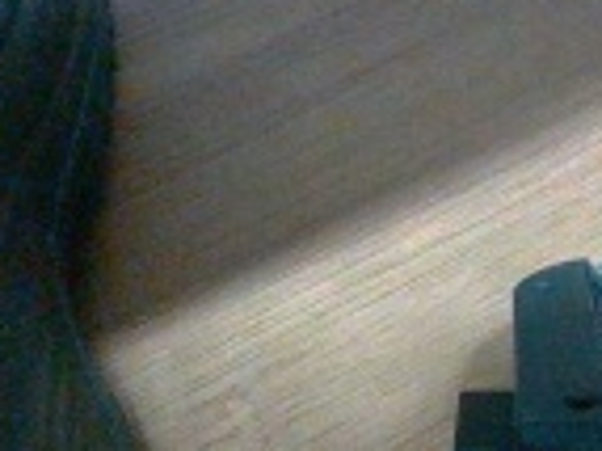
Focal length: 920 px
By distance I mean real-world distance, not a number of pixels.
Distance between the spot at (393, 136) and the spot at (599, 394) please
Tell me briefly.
The distance is about 79 millimetres.
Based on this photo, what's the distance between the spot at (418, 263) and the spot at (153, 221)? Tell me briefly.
My estimate is 43 millimetres.
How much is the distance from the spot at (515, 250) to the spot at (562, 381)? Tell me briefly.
It's about 52 millimetres.
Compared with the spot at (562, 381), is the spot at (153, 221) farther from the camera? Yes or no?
yes
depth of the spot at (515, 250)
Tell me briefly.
It's 126 millimetres away.
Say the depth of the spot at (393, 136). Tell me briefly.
That's 146 millimetres.
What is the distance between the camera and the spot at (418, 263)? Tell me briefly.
I'd estimate 130 millimetres.
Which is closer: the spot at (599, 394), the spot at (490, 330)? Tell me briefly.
The spot at (599, 394).
